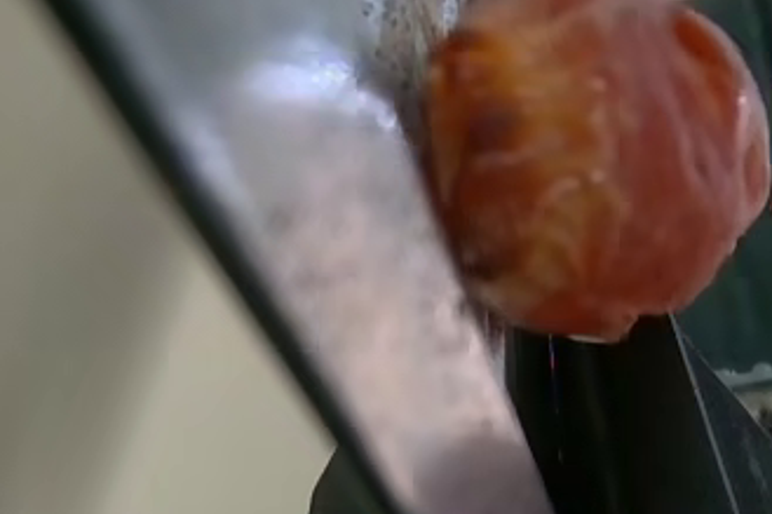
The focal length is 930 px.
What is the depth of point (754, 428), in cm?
6.8
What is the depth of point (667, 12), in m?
0.066
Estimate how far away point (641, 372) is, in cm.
6.7
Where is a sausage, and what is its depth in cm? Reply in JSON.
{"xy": [618, 205], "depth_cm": 5.9}
